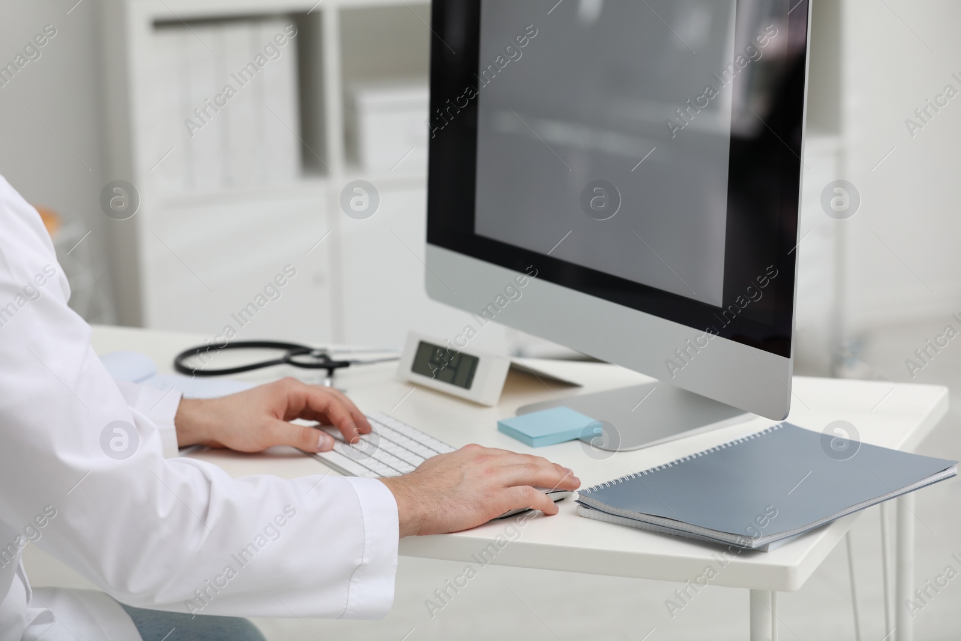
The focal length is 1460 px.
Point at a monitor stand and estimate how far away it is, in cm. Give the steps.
Position in the image: (646, 414)
Endpoints: (517, 413), (752, 414)
Span in pixels = sqrt((752 - 517)^2 + (414 - 413)^2) = 235 px
Actual span: about 24.2 cm
Distance = focal length * actual span / span in pixels = 1460 * 24.2 / 235 = 150.3 cm
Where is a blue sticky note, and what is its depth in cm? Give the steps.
Position in the image: (548, 427)
Endpoints: (498, 429), (599, 424)
Span in pixels = sqrt((599 - 498)^2 + (429 - 424)^2) = 101 px
Actual span: about 10.3 cm
Distance = focal length * actual span / span in pixels = 1460 * 10.3 / 101 = 148.9 cm
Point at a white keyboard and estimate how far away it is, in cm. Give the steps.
Position in the image: (382, 450)
Endpoints: (315, 456), (454, 448)
Span in pixels = sqrt((454 - 315)^2 + (456 - 448)^2) = 139 px
Actual span: about 13.9 cm
Distance = focal length * actual span / span in pixels = 1460 * 13.9 / 139 = 146.0 cm
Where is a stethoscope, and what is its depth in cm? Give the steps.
Position in the image: (283, 360)
Endpoints: (174, 360), (397, 357)
Span in pixels = sqrt((397 - 174)^2 + (360 - 357)^2) = 223 px
Actual span: about 27.0 cm
Distance = focal length * actual span / span in pixels = 1460 * 27.0 / 223 = 176.8 cm
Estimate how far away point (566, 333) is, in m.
1.559
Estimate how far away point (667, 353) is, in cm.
143.6
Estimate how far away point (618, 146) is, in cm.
146.5
